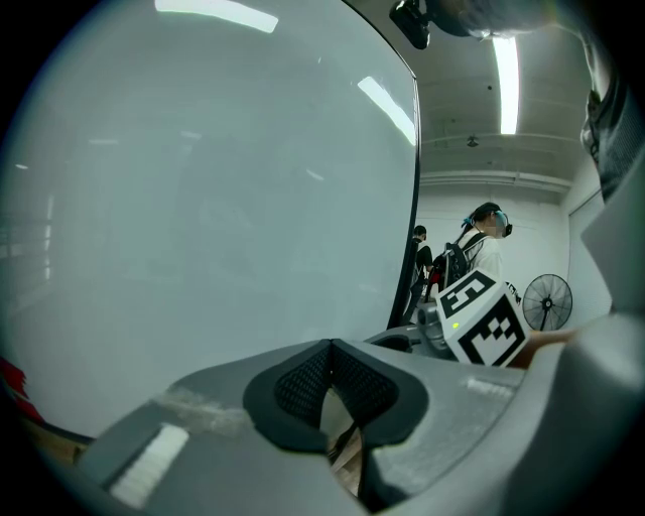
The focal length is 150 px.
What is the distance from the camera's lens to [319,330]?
7.85 inches

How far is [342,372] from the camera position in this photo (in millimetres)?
82

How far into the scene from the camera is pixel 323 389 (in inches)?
3.12

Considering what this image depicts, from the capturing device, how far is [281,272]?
0.156 metres

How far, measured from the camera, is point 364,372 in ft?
0.223

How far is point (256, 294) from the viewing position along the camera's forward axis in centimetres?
14.3

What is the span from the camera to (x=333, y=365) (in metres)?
0.091

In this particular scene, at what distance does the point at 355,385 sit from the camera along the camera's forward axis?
7.3cm

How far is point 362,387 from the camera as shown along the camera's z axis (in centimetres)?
6.8
